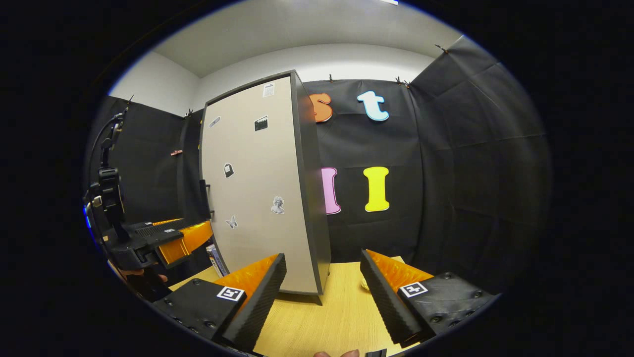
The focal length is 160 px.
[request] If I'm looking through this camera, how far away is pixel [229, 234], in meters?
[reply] That's 0.421 m.
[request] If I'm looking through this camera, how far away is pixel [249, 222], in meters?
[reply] That's 0.408 m.
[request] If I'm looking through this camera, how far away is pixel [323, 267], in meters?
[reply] That's 0.449 m.
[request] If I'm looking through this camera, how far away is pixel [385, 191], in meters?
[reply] That's 0.847 m.
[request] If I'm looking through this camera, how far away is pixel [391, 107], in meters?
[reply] That's 0.827 m.
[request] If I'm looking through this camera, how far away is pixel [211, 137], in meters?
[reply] That's 0.401 m.
